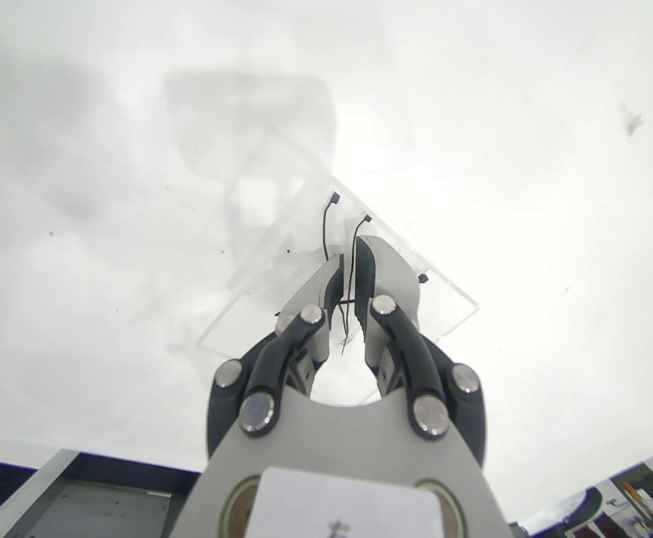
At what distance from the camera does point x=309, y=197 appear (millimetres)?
118mm from the camera.
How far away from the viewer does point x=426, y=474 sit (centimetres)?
Depth: 4.9cm.
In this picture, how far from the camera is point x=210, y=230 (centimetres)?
About 11.9cm.
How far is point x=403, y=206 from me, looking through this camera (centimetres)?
Roughly 12.7cm from the viewpoint.
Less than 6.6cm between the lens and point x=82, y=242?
no
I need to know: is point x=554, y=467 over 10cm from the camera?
yes
